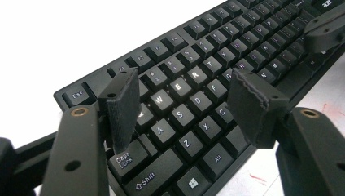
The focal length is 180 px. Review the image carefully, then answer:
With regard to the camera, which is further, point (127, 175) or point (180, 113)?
point (180, 113)

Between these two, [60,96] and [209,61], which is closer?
[60,96]

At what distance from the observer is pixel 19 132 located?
12.9 centimetres

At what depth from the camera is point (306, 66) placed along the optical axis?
17.0 cm

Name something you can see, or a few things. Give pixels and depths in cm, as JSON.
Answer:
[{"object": "keyboard", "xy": [195, 93], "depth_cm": 14.5}]

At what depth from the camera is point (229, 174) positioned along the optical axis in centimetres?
12.1

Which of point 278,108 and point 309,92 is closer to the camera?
point 278,108

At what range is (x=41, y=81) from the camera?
149mm

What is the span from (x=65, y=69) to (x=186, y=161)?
0.429 ft

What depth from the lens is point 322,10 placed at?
21.9 cm

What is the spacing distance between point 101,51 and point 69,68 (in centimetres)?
3.3

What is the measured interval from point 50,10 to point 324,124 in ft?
0.813

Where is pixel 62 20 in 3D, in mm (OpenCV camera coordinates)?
(-116, -82, 185)

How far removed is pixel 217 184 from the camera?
117 millimetres

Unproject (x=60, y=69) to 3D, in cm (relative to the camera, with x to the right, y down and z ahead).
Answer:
(-9.9, -2.5, 15.6)

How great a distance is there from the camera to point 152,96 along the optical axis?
5.28 inches

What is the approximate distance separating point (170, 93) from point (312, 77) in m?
0.141

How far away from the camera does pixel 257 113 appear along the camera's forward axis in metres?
0.080
